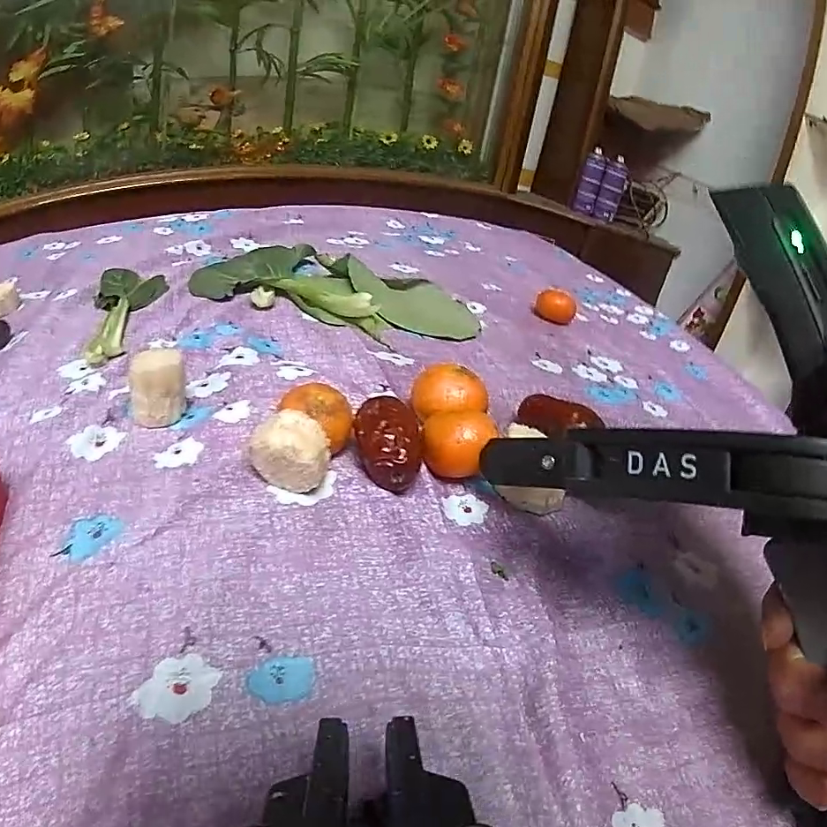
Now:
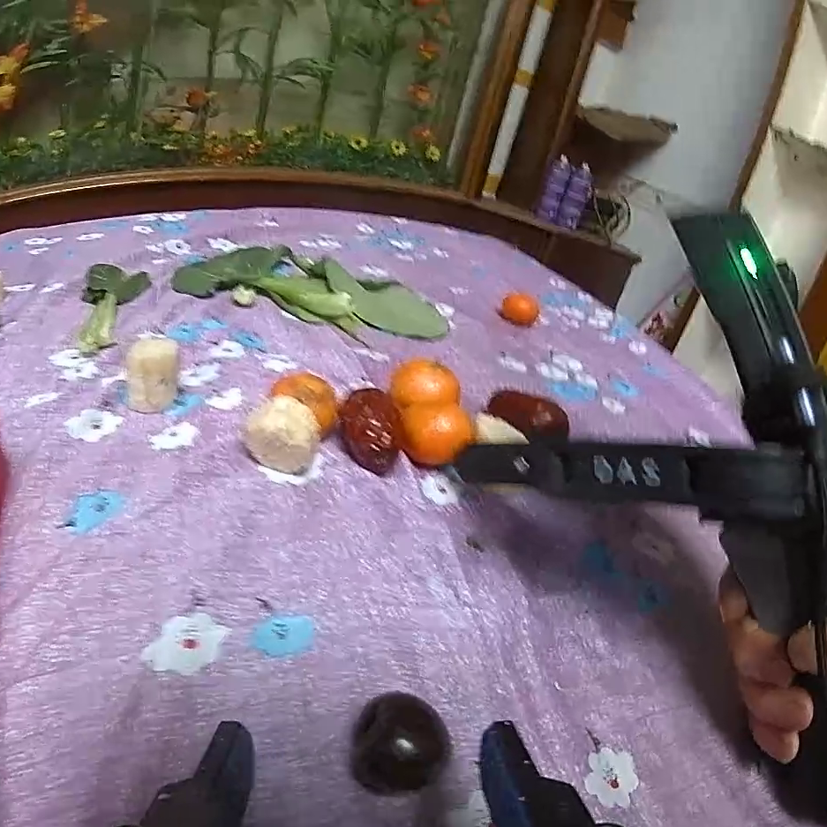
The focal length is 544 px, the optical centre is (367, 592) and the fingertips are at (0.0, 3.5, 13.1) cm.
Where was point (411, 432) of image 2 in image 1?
[433, 444]
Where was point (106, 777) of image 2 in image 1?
out of view
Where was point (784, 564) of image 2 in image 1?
out of view
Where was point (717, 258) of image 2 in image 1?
[762, 235]
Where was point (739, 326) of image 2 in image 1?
[787, 309]
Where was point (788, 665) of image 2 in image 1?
out of view
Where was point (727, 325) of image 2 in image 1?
[775, 309]
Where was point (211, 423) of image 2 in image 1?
[218, 438]
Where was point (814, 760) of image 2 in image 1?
out of view
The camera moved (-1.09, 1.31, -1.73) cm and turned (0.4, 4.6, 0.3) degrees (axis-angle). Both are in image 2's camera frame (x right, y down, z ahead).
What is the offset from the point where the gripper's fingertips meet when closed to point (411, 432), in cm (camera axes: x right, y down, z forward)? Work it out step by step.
Match in image 1: (433, 444)
Lens distortion: small
Without the rotation = (433, 444) rotated by (-0.4, -4.6, -0.3) degrees = (388, 449)
Disparity in x = 388 - 411 = -23 px
Pixels from centre = 388 - 367 = 21 px
Depth = (focal length * move right - pixels from centre * move ahead) / disparity = (544 * (-1.09) - 21 * (-1.73)) / (-23) = (-592.96 - (-36.33)) / (-23) = -556.63 / (-23) = 24.2 cm
Right of the camera ~ 2.0 cm
Down from the camera ~ -7.4 cm
Offset = (right, down, depth) - fingertips = (2.0, -7.4, 24.2) - (0.0, 3.5, 13.1) = (2.0, -10.9, 11.1) cm
If I closed now, would that point be between the fingertips? no
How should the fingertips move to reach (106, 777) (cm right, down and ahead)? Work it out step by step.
Match in image 1: out of view, so can't triangulate
Depth ~ 13.1 cm
Right of the camera ~ -7.2 cm
Down from the camera ~ 5.1 cm
Offset = (right, down, depth) - fingertips = (-7.2, 5.1, 13.1) - (0.0, 3.5, 13.1) = (-7.2, 1.6, 0.0) cm
If I closed now, would that point be between the fingertips? no
